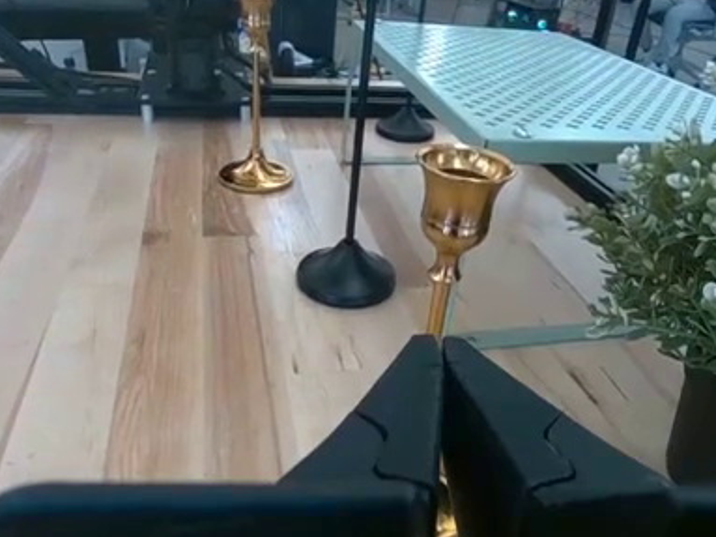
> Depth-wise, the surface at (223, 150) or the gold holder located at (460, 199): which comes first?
gold holder located at (460, 199)
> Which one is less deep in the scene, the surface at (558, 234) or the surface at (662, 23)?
surface at (558, 234)
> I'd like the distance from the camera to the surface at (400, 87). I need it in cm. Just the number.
78
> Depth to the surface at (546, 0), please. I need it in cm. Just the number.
321
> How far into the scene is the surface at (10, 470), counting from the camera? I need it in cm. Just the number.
27
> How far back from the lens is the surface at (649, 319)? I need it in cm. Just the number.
23
